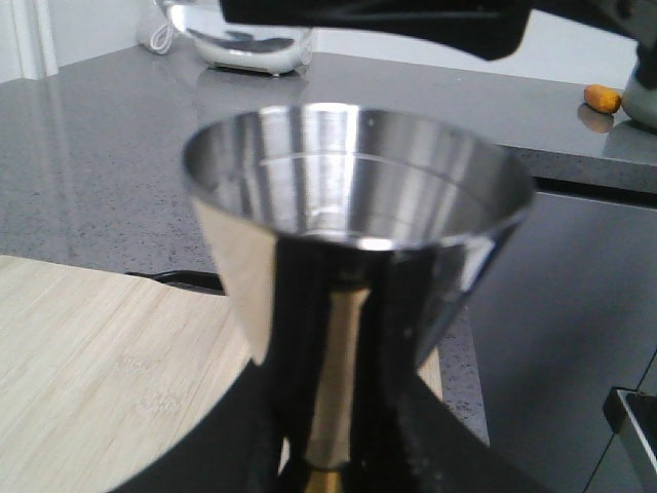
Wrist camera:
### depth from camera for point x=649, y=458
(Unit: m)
0.349 meters.

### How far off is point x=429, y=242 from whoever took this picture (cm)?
6.3 centimeters.

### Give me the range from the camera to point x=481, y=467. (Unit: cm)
6.4 centimeters.

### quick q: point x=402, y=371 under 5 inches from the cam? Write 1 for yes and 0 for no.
1

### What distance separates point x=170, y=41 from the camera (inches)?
40.7 inches.

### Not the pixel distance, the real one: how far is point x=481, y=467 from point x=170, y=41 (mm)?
1104 millimeters.

